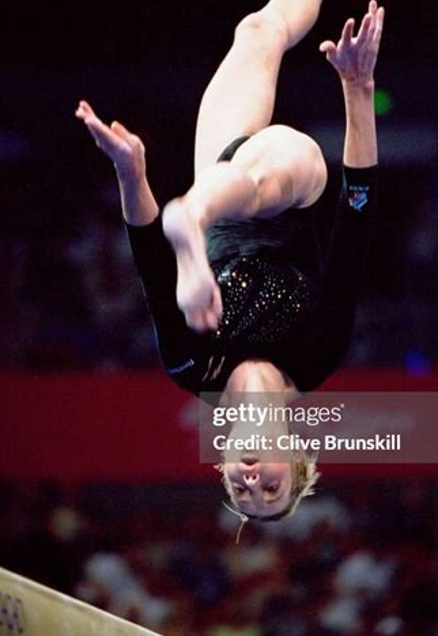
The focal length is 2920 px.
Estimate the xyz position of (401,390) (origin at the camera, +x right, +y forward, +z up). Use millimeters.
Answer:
(901, 14404, -359)

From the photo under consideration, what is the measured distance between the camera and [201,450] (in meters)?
14.2

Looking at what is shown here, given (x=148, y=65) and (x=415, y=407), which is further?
(x=148, y=65)

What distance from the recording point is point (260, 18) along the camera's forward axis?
8.74 metres

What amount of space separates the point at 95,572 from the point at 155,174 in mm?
4168

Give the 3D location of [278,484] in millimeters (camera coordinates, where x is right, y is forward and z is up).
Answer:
(148, 7315, -416)

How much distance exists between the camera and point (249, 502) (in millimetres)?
7356

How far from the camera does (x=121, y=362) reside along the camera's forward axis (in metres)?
15.1

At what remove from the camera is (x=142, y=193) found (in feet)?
23.4

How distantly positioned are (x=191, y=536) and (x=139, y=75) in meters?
4.65

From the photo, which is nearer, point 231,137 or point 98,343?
point 231,137

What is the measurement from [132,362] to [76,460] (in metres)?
1.12

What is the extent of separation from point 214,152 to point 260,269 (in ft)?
2.51

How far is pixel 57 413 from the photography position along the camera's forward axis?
1419 centimetres

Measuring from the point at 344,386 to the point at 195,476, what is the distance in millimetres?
866

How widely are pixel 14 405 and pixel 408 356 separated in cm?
222

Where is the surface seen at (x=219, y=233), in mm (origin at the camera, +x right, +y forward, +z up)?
(2, 7846, 228)

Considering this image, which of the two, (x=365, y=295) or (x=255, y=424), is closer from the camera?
(x=255, y=424)

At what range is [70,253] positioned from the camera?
53.8 ft

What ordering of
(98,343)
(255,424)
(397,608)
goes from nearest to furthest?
(255,424) < (397,608) < (98,343)

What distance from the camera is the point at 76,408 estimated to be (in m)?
14.2

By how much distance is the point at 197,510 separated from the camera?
1428 centimetres

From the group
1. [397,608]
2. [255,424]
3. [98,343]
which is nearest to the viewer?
[255,424]
